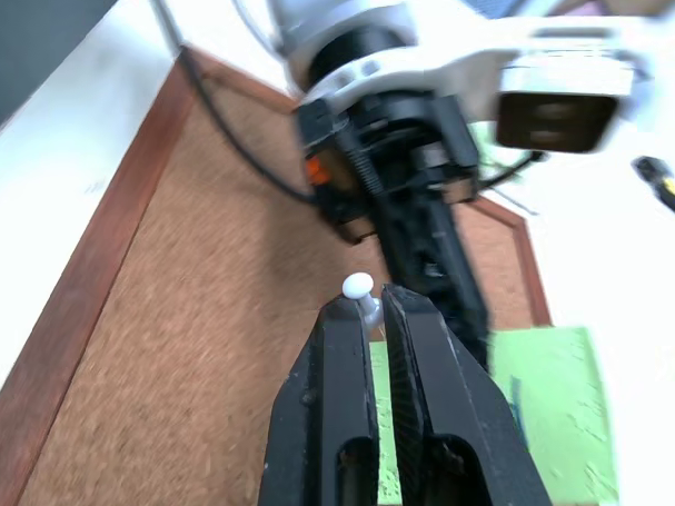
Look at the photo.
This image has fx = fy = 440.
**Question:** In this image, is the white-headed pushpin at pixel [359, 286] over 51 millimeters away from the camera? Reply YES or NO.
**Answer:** YES

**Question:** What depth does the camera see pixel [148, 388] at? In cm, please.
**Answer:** Around 15.0 centimeters.

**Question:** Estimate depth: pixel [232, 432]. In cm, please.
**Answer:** Its depth is about 15.8 centimeters.

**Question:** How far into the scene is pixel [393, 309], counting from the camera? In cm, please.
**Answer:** That's 8.7 centimeters.

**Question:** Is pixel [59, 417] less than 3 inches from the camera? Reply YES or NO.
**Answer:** NO

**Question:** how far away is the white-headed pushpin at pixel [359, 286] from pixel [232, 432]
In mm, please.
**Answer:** Roughly 96 millimeters.

